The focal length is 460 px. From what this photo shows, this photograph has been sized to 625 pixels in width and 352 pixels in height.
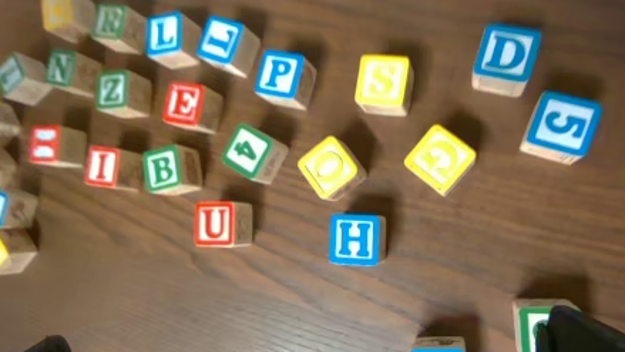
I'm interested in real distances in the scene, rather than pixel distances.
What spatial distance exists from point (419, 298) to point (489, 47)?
0.515 feet

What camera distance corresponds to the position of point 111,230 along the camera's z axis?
37.6 cm

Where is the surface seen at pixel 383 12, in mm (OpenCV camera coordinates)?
(49, -113, 324)

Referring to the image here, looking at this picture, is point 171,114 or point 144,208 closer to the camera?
point 171,114

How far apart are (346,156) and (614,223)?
157 mm

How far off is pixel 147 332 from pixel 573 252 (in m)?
0.30

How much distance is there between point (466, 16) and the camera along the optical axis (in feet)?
1.00

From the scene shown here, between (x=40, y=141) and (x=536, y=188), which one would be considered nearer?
(x=536, y=188)

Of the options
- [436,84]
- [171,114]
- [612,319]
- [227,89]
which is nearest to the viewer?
[612,319]

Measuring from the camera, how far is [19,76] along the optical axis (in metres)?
0.39

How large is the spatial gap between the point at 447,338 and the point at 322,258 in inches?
3.70

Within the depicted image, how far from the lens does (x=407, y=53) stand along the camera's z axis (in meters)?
0.32

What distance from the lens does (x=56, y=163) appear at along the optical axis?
367 mm

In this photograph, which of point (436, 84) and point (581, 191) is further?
point (436, 84)

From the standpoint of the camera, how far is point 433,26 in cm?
31.2

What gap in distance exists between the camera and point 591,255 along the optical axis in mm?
269

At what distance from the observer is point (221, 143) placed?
0.35m

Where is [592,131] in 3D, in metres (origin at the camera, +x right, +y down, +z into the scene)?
(0.148, -0.023, 0.249)

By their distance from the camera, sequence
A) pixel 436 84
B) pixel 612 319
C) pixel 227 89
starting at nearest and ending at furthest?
pixel 612 319, pixel 436 84, pixel 227 89

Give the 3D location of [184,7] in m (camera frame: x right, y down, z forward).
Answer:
(-0.105, -0.137, 0.377)

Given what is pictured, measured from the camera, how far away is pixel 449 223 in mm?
295

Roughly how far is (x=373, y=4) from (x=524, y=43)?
0.354ft

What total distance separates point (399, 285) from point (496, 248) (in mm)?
64
